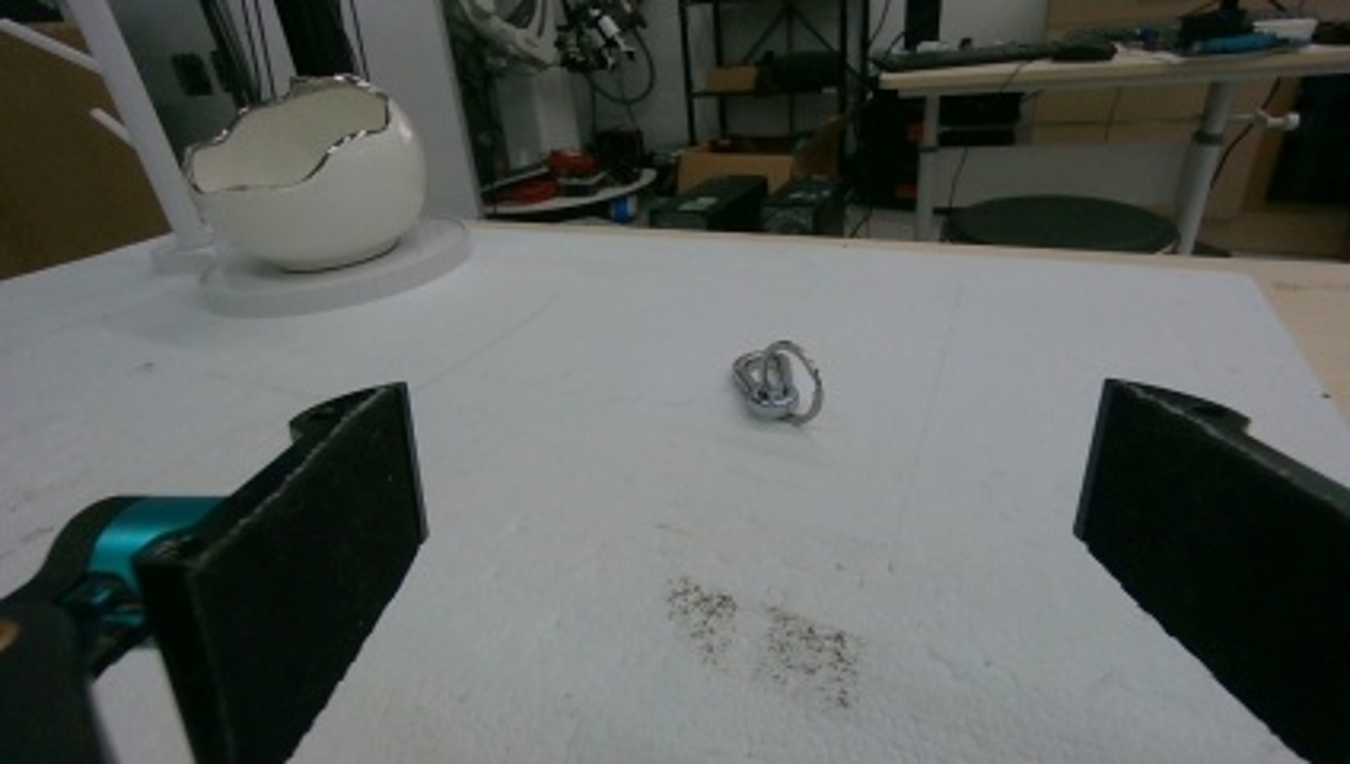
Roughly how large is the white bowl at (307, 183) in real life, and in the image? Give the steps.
Real size ≈ 12.4 cm
Opposite edges: (222, 235), (408, 125)
Apparent size = sqrt((408 - 222)^2 + (235 - 125)^2) = 216 px
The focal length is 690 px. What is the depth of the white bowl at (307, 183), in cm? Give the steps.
Distance = focal length * real size / apparent size = 690 * 12.4 / 216 = 39.6 cm
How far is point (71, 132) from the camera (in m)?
1.57
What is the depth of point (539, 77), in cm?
301.6
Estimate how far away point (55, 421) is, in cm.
30.1
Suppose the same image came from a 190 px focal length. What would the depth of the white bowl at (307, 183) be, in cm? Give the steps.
Distance = focal length * real size / apparent size = 190 * 12.4 / 216 = 10.9 cm
